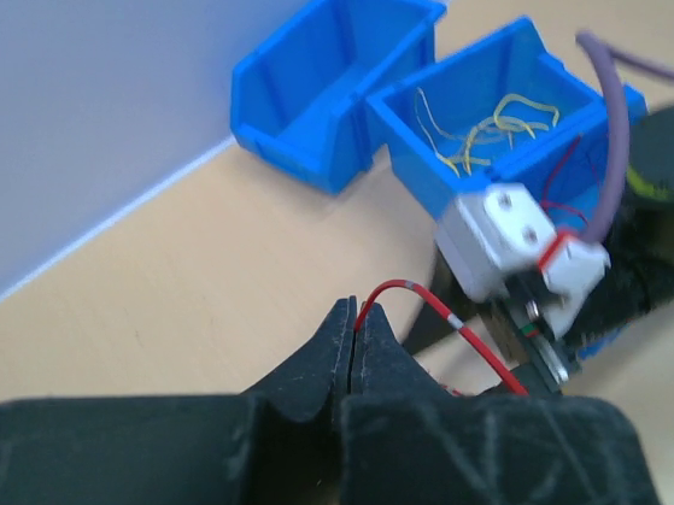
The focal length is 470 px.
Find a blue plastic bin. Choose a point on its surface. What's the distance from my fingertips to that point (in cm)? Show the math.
Where the fingertips would meet: pixel (360, 309), depth ~ 14.9 cm
Blue plastic bin: pixel (508, 63), depth ~ 52.3 cm
Forward = object depth - fingertip depth = 52.3 - 14.9 = 37.4 cm
Right of the fingertips ~ 15.0 cm
Down from the fingertips ~ -23.3 cm
Straight-line distance = sqrt(forward**2 + right**2 + down**2) = sqrt(37.4**2 + 15.0**2 + (-23.3)**2) = 46.5 cm
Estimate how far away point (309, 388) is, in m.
0.080
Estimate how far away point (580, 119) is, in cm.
41.6
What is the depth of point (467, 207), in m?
0.204
